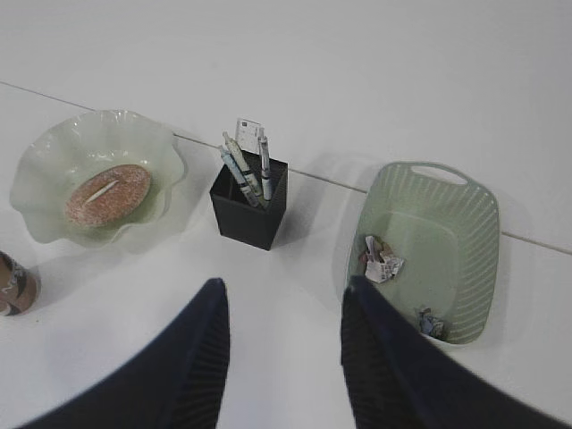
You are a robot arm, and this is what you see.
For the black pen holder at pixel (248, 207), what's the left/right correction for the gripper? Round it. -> That's 3 cm to the left.
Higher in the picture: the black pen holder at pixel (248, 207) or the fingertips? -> In the picture, the black pen holder at pixel (248, 207) appears higher than the fingertips.
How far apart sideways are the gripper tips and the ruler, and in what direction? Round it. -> I'd say 4 cm to the left.
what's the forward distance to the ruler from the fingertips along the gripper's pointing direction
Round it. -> It's 41 cm.
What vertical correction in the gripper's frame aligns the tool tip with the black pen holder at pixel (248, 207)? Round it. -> It's 14 cm down in the gripper's frame.
